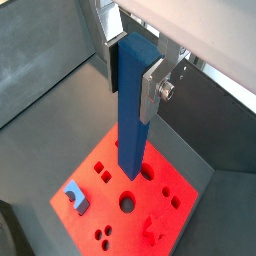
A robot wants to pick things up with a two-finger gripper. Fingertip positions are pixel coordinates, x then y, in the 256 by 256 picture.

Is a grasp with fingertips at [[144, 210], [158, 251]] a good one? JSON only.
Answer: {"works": true}

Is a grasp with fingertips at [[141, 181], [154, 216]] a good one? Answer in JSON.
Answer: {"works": false, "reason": "finger_hits_object"}

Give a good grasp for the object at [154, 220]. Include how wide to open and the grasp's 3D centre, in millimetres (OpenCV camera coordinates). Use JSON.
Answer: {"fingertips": [[145, 210], [159, 249]], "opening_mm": 56, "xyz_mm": [52, 145, 295]}

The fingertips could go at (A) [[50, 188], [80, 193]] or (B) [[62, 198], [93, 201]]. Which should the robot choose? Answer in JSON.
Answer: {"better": "B", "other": "finger_hits_object"}

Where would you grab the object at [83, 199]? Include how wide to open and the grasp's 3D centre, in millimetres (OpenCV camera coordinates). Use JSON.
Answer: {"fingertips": [[70, 208], [86, 187]], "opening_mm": 43, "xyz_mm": [-94, 107, 315]}

